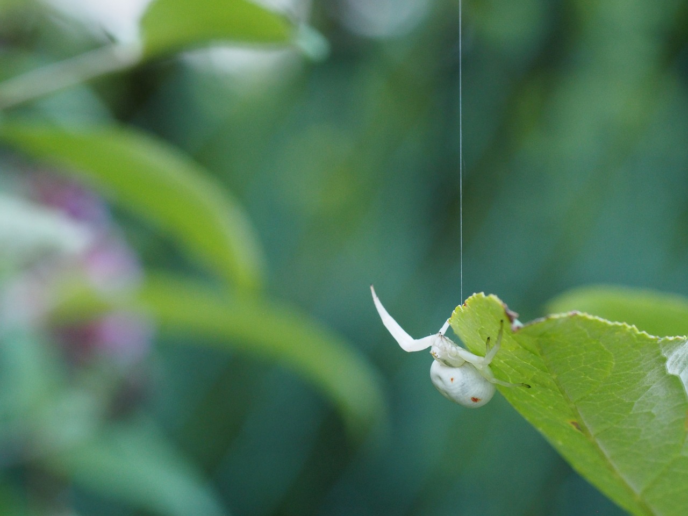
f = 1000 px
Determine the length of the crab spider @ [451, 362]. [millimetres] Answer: 19
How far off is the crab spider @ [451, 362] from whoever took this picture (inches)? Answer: 4.1
